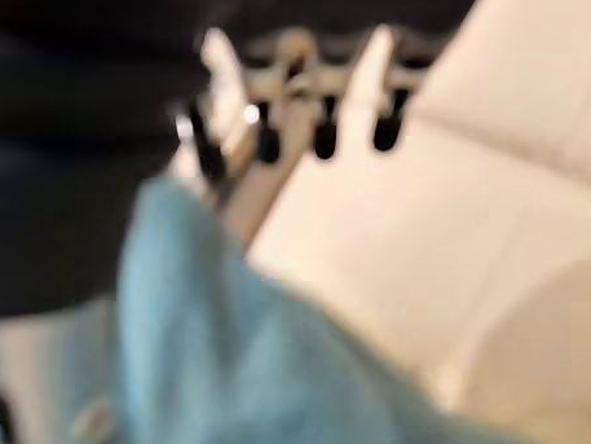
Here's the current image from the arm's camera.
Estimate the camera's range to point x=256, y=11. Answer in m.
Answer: about 0.069 meters
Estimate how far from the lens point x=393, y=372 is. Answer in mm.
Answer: about 128 millimeters
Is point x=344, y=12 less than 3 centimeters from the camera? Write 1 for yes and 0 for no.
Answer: 0
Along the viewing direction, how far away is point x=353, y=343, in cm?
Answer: about 12.5 centimeters
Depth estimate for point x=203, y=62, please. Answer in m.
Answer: about 0.057 meters
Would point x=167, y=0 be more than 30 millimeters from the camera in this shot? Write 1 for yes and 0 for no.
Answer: 1
